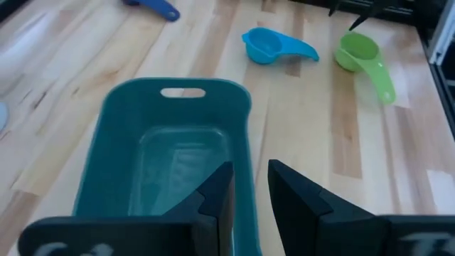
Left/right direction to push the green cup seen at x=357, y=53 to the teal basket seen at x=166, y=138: left.
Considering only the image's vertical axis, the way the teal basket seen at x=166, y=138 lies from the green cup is down.
